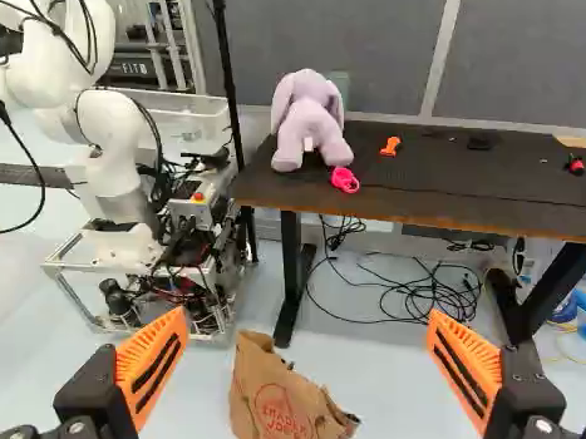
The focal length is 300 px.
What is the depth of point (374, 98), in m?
1.13
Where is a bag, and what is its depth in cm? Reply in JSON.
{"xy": [286, 419], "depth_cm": 76.4}
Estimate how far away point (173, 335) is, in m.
0.16
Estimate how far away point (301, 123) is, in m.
0.72
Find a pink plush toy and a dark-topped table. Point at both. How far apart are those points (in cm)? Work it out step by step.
Pink plush toy: pixel (308, 121), depth ≈ 72.8 cm
Dark-topped table: pixel (459, 201), depth ≈ 68.1 cm
Difference in the image plane ≈ 40.2 cm
Depth difference = 72.8 - 68.1 = 4.7 cm
Straight-line distance = sqrt(difference in the image plane^2 + depth difference^2) = sqrt(40.2^2 + 4.7^2) = 40.5 cm
